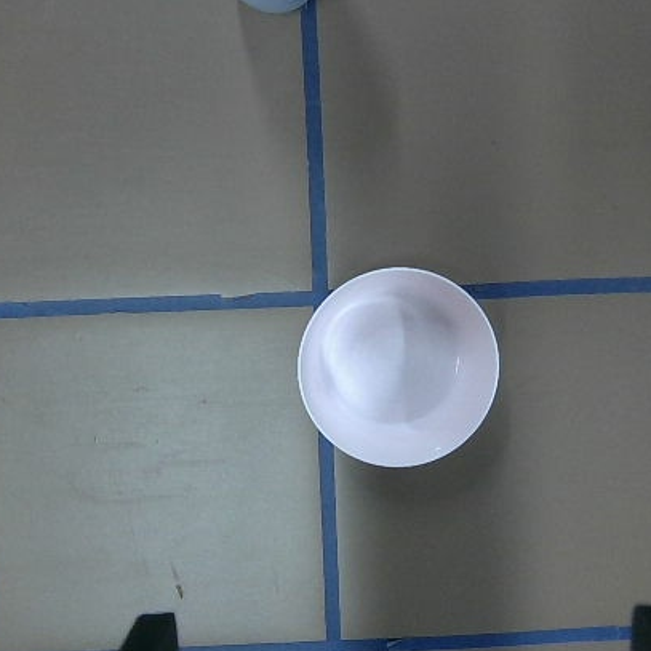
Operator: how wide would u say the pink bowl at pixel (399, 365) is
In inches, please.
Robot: 4.7 in.
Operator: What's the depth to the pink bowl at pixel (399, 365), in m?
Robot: 0.476 m.
